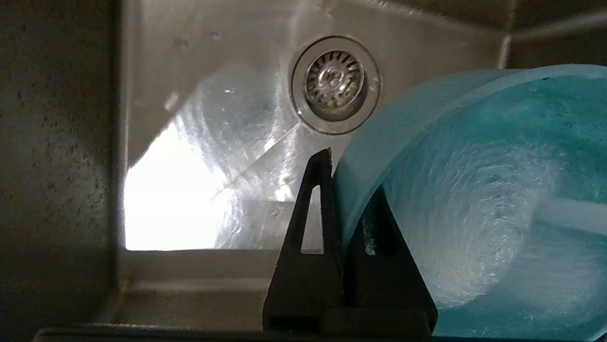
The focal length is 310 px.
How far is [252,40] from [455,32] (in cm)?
25.2

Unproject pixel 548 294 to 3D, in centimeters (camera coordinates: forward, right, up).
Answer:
(14.5, 11.5, -5.6)

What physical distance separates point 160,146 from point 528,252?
1.081 feet

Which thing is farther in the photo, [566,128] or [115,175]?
[115,175]

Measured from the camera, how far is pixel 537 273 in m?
0.148

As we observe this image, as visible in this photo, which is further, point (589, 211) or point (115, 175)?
point (115, 175)

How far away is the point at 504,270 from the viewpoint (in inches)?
6.04

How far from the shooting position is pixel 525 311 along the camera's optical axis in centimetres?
14.6

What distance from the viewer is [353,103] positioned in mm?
382

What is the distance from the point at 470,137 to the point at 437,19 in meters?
0.299

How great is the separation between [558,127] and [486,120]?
28 millimetres

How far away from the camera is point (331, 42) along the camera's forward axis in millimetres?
358

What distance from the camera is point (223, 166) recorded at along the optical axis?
35.4cm

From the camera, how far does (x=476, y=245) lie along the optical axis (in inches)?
6.05

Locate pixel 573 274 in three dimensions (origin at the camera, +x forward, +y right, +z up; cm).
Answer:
(14.2, 12.4, -4.5)

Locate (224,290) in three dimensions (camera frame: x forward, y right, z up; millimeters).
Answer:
(374, -98, -139)

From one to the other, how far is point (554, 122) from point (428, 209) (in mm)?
63

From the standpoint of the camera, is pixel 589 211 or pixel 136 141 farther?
pixel 136 141

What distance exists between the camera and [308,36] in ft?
1.149

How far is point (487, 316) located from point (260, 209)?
26.9 centimetres

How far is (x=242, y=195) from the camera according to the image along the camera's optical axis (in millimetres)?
366
